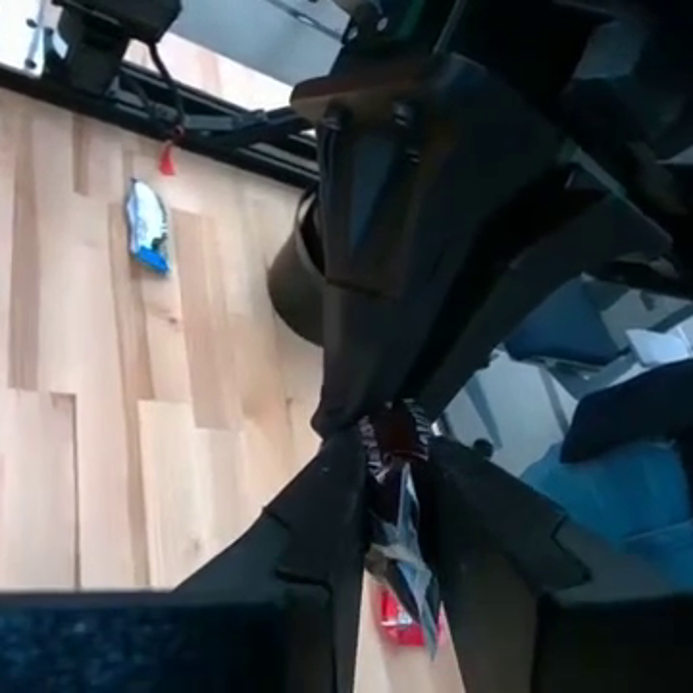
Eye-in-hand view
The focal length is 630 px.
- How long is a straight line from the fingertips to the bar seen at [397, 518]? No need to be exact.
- 2 centimeters
